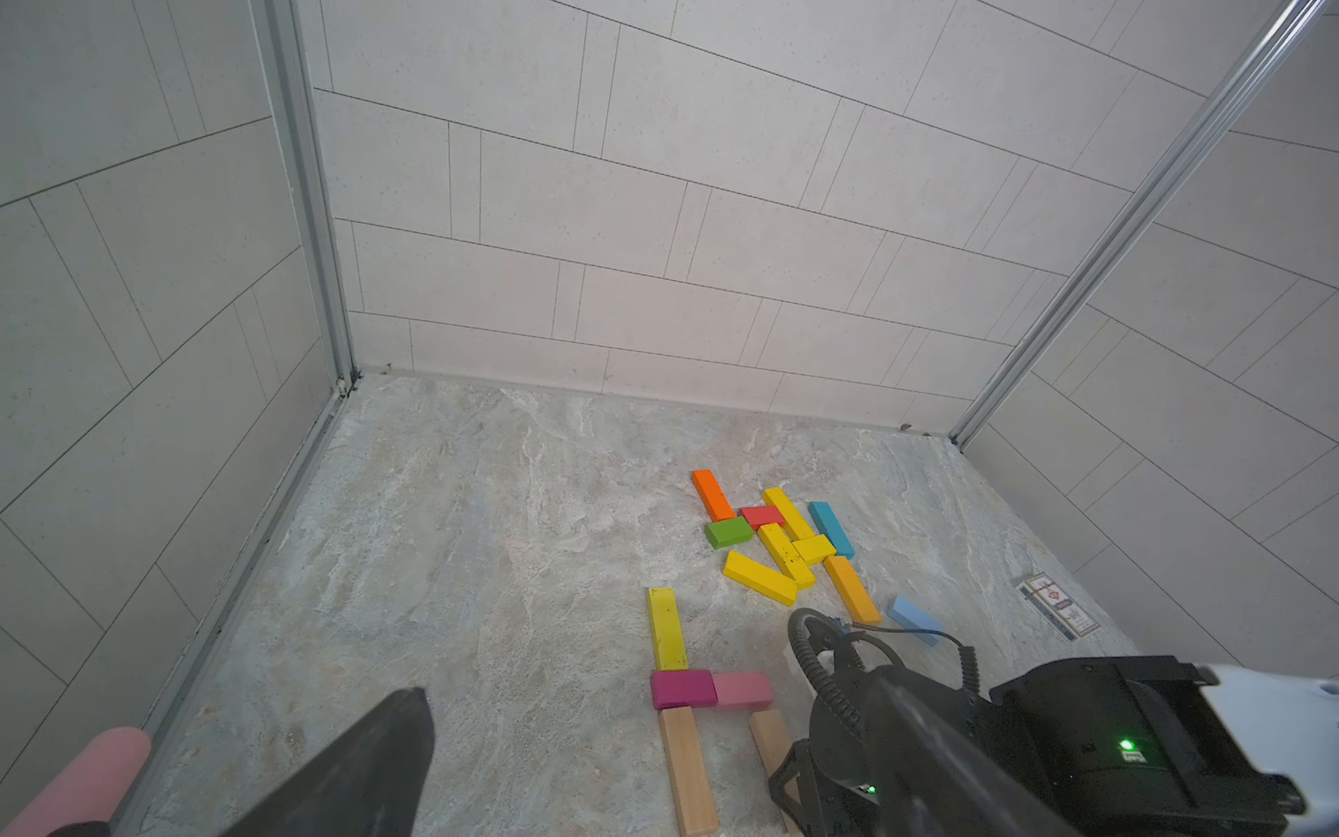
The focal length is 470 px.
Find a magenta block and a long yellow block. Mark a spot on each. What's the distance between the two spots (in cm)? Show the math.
Magenta block: at (676, 687), depth ≈ 43.6 cm
Long yellow block: at (774, 538), depth ≈ 59.7 cm
Difference in the image plane ≈ 16.5 cm
Depth difference = 59.7 - 43.6 = 16.1 cm
Distance = sqrt(difference in the image plane^2 + depth difference^2) = sqrt(16.5^2 + 16.1^2) = 23.1 cm
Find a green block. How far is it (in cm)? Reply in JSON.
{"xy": [727, 533], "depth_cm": 59.0}
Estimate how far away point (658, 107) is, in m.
0.563
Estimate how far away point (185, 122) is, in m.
0.381
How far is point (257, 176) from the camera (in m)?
0.477
